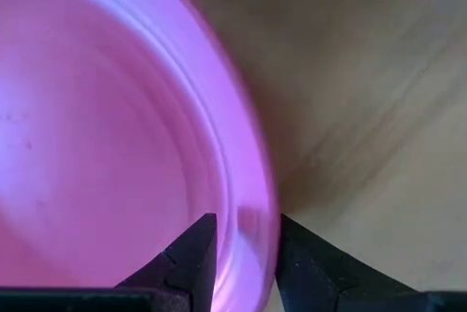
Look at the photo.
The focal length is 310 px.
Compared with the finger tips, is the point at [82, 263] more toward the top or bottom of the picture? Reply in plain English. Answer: The point at [82, 263] is closer to the bottom edge than the finger tips.
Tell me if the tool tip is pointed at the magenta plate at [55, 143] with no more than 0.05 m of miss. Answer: no
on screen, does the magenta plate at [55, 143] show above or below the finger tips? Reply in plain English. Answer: The magenta plate at [55, 143] appears above the finger tips in the photo.
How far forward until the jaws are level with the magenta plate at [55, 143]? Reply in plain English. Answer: The forward distance from the fingertips along the gripper's axis to the magenta plate at [55, 143] is 17 mm.
